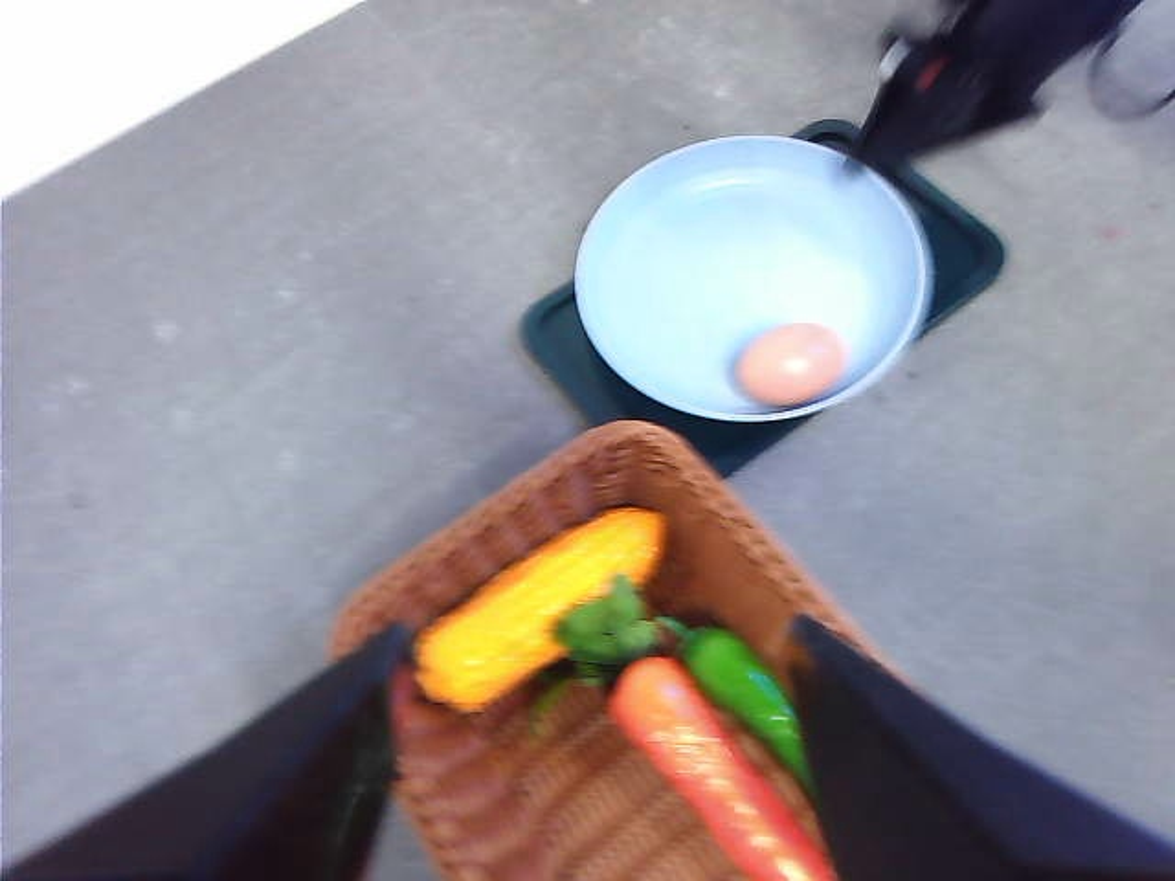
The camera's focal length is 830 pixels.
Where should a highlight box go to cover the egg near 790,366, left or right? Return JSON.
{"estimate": "right"}
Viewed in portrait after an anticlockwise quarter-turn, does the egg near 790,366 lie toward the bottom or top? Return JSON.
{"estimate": "top"}
